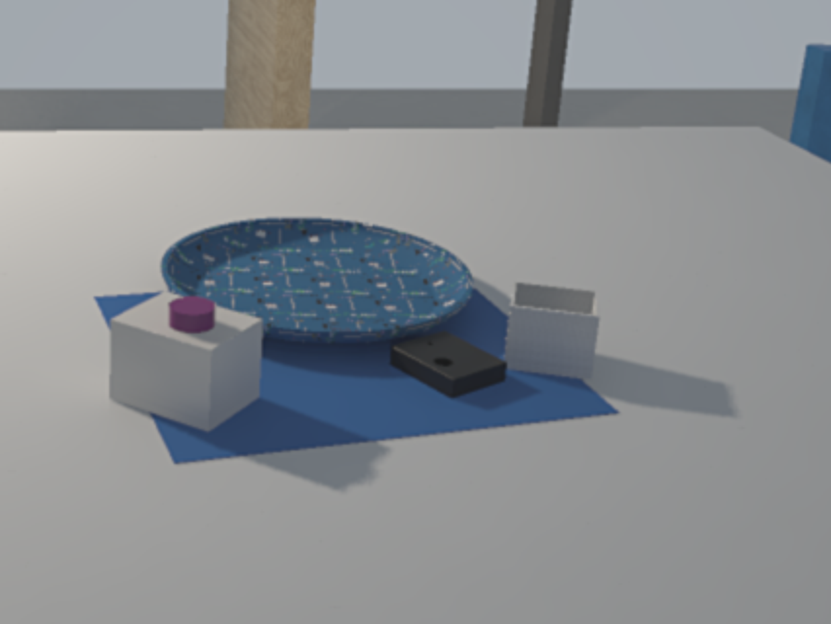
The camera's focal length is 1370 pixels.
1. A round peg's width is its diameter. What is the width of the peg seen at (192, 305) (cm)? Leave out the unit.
3.3
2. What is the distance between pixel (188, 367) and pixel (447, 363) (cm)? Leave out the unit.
21.8
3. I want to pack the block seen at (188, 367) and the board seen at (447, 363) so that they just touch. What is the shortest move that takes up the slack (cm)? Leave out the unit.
12.1
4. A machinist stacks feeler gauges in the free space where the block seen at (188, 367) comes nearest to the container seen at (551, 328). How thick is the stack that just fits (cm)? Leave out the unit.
20.4
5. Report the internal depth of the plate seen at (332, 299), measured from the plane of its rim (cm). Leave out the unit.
2.1
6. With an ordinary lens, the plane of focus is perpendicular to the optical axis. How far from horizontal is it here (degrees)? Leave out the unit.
67
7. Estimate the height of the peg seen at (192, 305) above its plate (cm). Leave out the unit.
1.4
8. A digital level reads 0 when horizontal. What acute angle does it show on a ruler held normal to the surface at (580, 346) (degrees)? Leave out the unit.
0
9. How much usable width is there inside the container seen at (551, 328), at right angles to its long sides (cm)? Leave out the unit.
5.0
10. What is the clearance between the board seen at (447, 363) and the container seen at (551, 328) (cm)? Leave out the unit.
1.6
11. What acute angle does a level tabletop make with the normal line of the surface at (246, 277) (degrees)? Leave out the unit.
90
